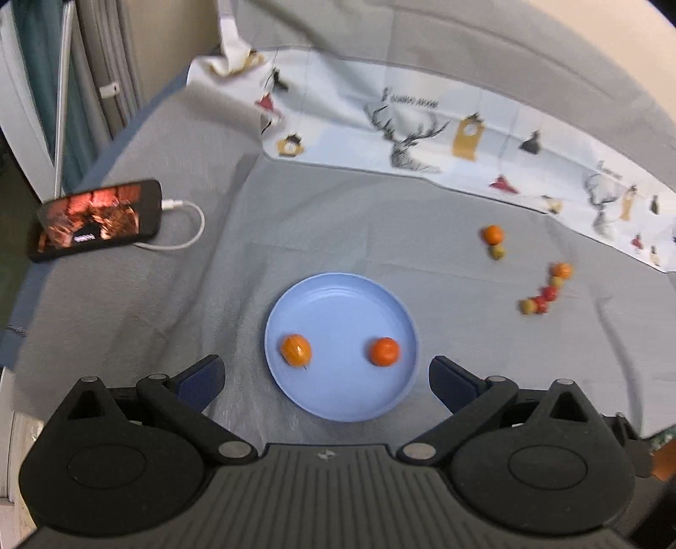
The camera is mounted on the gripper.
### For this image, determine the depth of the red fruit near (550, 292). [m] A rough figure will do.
0.48 metres.

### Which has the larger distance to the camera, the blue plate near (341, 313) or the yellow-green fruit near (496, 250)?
The yellow-green fruit.

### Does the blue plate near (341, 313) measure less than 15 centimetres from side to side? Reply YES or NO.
NO.

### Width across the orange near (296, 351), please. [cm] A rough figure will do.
3 centimetres.

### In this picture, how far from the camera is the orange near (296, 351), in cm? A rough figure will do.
36 centimetres.

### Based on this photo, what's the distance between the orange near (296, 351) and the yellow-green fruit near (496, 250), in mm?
393 millimetres.

